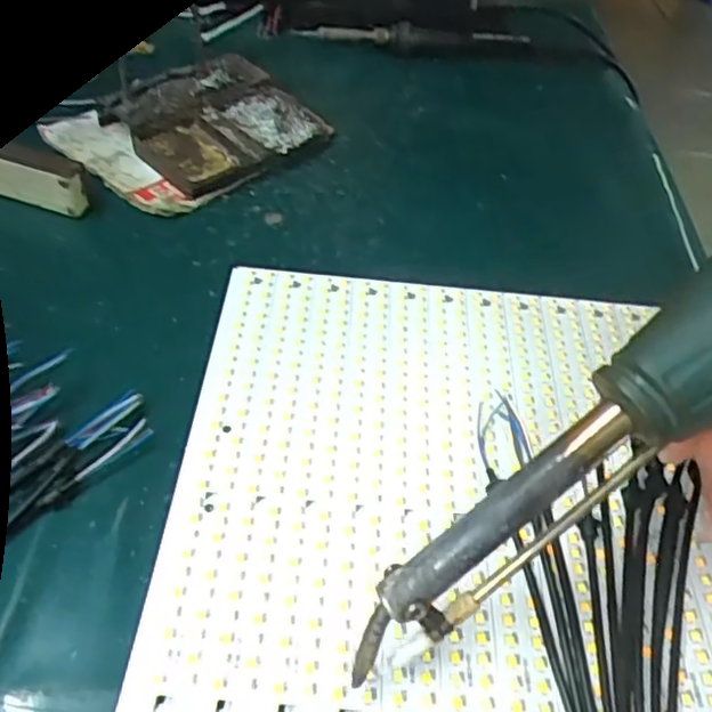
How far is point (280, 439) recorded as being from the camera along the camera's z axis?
0.278 m

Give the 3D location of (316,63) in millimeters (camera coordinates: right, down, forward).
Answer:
(-30, -227, 555)

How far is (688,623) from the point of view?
241 millimetres

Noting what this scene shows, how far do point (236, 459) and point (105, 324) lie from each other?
0.424 feet

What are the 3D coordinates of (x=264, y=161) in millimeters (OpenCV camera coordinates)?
(-57, -121, 446)

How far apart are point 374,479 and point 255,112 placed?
31.1 centimetres

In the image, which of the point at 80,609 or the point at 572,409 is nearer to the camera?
the point at 80,609

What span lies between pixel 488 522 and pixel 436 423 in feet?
0.320

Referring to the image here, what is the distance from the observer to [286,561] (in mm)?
244

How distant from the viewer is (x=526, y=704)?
219 millimetres

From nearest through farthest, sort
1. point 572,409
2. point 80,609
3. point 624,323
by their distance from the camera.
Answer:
point 80,609 → point 572,409 → point 624,323

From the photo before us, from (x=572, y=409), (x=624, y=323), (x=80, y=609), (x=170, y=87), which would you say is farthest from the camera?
(x=170, y=87)

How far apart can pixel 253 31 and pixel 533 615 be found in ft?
1.655

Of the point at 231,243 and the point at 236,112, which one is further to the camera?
the point at 236,112

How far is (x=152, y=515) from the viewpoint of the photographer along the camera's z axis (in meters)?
0.292

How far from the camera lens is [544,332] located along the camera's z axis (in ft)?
1.081

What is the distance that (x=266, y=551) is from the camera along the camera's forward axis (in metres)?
0.246

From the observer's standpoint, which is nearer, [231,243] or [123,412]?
[123,412]

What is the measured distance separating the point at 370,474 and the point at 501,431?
0.058 m

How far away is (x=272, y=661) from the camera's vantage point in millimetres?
222

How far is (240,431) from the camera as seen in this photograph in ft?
0.918

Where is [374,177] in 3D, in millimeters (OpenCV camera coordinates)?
(12, -116, 466)

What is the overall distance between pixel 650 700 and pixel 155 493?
198mm
